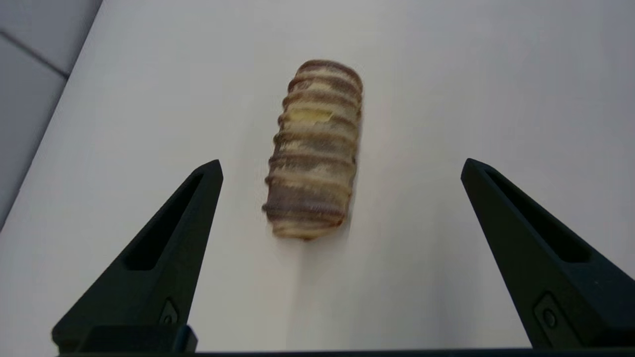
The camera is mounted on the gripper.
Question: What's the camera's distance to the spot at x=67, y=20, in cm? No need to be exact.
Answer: It's roughly 34 cm from the lens.

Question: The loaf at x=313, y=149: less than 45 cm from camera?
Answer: yes

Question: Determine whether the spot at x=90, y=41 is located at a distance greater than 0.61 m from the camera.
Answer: no

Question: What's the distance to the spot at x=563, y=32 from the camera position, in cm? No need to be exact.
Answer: It's about 29 cm away.

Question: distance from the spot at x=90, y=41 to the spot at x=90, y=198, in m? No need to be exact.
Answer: It's about 0.19 m.

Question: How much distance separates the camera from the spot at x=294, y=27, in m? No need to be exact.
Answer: Somewhere near 0.33 m.

